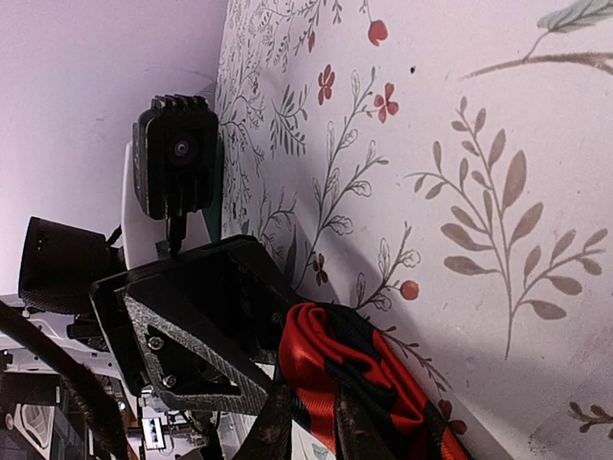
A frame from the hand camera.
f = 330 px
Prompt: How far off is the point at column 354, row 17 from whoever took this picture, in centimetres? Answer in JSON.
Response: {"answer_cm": 10.4}

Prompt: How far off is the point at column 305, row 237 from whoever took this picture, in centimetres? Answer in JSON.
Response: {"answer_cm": 15.5}

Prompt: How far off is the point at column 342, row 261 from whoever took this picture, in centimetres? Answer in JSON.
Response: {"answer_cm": 12.2}

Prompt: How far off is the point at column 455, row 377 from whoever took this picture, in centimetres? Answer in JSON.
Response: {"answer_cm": 6.9}

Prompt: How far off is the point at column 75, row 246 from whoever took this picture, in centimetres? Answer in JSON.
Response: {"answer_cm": 17.3}

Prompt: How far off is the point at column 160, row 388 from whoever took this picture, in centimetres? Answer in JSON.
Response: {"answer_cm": 13.3}

